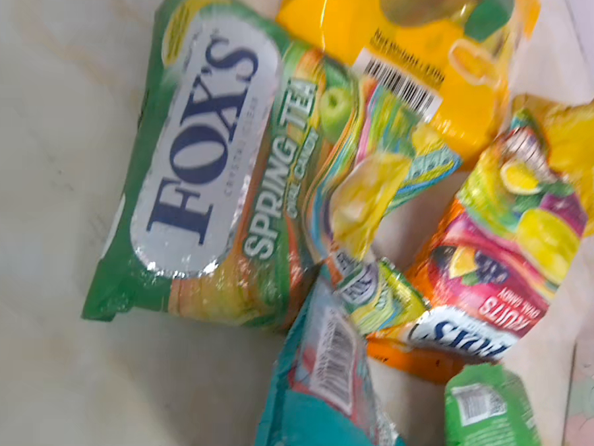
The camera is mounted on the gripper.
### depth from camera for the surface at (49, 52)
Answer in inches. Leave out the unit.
7.4

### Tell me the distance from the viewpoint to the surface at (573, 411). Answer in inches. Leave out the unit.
13.7

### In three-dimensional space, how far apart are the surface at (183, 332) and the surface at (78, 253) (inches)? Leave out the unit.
2.0

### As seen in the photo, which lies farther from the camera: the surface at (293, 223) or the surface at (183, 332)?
surface at (183, 332)

